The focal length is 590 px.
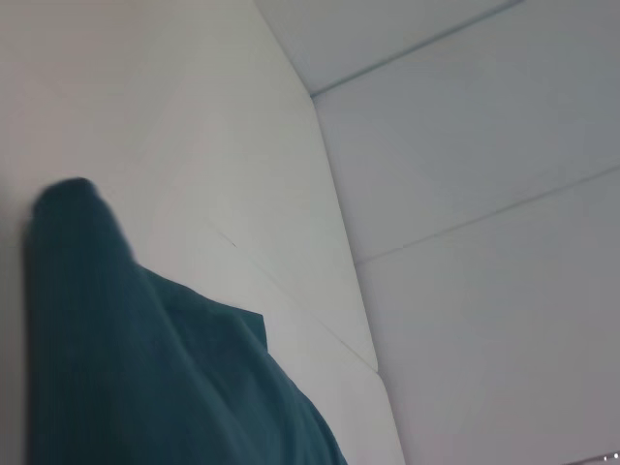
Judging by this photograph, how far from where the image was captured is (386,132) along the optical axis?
109.5cm

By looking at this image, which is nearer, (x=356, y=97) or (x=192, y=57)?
(x=192, y=57)

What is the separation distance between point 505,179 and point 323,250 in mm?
337

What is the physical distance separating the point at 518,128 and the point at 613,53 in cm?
18.7

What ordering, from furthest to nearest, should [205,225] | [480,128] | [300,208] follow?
[480,128], [300,208], [205,225]

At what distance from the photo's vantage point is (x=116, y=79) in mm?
419

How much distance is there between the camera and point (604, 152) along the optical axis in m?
0.897

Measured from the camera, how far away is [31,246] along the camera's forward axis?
271mm

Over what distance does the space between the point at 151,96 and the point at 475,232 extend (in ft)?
2.040

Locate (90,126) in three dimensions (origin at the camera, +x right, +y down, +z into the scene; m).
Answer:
(-0.130, -0.067, 0.363)

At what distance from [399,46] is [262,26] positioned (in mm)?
287

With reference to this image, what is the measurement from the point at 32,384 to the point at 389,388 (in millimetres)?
714

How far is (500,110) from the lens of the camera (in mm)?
1002

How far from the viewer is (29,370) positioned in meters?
0.247

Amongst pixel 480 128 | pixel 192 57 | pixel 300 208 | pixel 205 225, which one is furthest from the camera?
pixel 480 128

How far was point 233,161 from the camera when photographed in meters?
0.597

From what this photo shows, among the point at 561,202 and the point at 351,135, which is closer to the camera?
the point at 561,202

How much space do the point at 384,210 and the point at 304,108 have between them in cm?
24.4

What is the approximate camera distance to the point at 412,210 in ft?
3.302

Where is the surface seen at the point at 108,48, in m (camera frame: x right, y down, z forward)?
(-0.139, -0.134, 0.425)

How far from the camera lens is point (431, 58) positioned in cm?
110.9

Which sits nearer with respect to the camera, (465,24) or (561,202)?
(561,202)

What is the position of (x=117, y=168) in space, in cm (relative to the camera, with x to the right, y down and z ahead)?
(-11.7, -4.3, 37.4)
